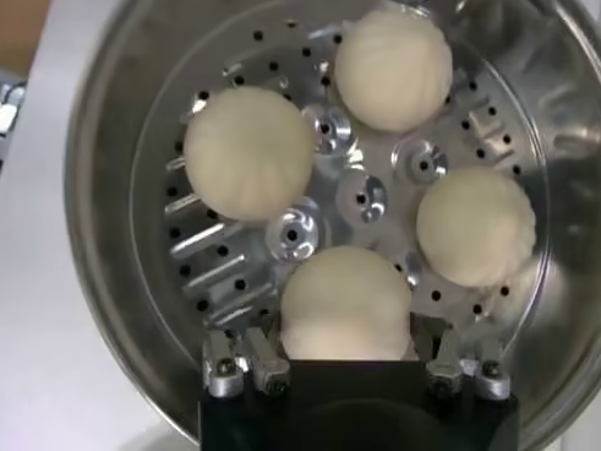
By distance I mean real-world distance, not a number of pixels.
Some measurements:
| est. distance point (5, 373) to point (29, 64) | 1.051 m |
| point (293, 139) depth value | 0.223 m |
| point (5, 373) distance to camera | 0.361 m |
